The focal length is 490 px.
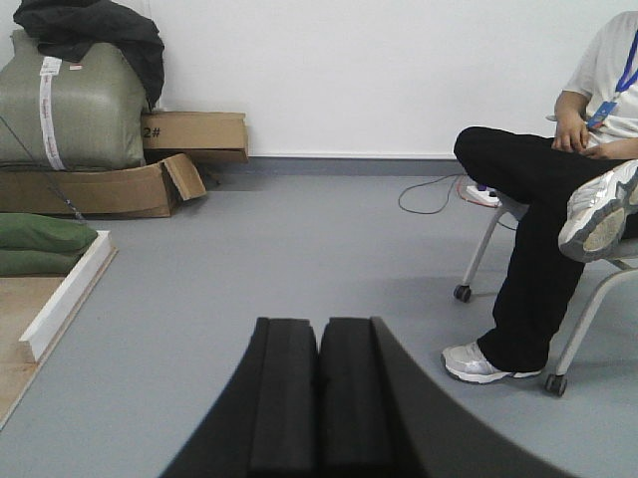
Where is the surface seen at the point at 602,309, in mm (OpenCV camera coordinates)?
(957, 288, 1678)

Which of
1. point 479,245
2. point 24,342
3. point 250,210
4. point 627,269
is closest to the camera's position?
point 627,269

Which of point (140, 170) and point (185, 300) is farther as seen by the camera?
point (140, 170)

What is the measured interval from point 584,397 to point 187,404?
1.038m

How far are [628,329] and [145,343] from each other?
59.17 inches

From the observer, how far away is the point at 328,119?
2.599 meters

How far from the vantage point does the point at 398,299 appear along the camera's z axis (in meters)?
1.703

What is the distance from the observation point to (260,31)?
2.378 metres

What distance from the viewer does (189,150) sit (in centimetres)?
232.8

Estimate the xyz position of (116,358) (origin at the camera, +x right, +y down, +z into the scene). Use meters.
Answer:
(-0.572, 0.381, 1.412)

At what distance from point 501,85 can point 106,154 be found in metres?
1.909

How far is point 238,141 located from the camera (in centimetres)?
232.8

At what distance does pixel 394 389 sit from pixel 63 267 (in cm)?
186.6

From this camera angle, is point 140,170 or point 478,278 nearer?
point 478,278

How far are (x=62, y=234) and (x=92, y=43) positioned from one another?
3.041 ft

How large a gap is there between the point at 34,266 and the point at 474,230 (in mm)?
1733

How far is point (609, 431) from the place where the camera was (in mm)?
1222

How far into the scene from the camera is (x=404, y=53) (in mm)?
2436

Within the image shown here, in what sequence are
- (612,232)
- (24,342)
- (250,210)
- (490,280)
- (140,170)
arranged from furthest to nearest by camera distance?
(250,210), (140,170), (490,280), (24,342), (612,232)

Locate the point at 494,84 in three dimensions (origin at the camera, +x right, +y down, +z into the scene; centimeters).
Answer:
(89.6, -71.0, 252.2)

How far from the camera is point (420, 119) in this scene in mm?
2611

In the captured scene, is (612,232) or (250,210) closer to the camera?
(612,232)

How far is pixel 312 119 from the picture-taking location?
2601mm
